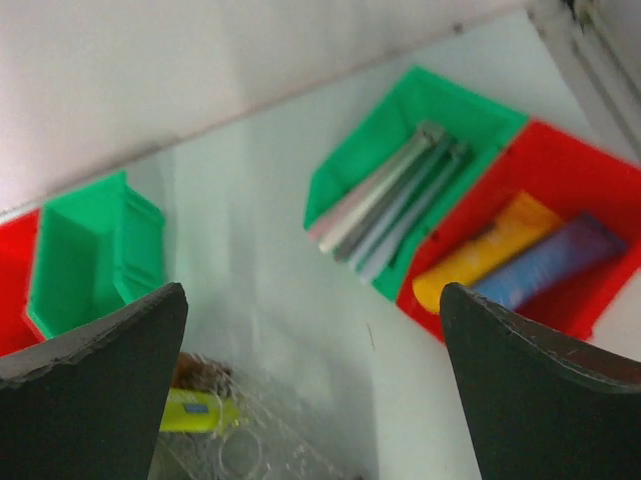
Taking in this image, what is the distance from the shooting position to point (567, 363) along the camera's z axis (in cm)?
8.1

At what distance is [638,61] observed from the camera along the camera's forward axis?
0.436 meters

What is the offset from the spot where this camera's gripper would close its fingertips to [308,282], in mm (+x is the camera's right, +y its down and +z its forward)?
(-9, 25, 280)

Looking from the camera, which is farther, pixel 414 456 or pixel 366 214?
pixel 366 214

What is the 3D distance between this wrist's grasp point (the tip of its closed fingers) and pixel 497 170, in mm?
243

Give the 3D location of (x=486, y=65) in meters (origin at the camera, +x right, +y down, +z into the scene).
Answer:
(0.177, -0.187, 0.461)

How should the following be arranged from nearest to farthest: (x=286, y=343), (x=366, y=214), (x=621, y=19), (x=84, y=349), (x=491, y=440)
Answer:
(x=84, y=349)
(x=491, y=440)
(x=366, y=214)
(x=286, y=343)
(x=621, y=19)

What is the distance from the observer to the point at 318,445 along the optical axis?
36.7 centimetres

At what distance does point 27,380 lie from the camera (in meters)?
0.067

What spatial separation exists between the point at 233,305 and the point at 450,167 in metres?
0.256

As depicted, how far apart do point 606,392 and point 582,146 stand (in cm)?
29.2

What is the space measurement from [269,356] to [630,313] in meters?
0.302

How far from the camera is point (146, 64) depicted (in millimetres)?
487

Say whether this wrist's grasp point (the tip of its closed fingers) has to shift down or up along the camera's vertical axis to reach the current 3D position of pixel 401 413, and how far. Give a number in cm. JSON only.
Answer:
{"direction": "down", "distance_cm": 12.5}

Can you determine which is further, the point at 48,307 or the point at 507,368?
the point at 48,307

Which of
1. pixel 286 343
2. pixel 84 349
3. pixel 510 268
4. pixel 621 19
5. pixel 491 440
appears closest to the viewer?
pixel 84 349

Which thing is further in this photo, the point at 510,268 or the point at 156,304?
the point at 510,268

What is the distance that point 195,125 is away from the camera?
0.577 metres

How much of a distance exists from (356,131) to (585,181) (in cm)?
18.7

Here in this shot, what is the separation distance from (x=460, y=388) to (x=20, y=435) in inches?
4.38

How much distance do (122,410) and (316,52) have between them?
1.600 ft

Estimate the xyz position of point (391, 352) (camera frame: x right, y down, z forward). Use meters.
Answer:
(0.061, 0.098, 0.376)

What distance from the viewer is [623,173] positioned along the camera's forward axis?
0.970 feet

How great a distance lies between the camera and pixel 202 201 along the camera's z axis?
52.3cm

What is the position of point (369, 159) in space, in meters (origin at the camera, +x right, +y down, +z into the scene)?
(0.047, -0.078, 0.418)

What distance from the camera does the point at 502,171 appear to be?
0.339 meters

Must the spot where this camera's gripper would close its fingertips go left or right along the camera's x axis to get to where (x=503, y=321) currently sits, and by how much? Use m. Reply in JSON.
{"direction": "right", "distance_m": 0.048}
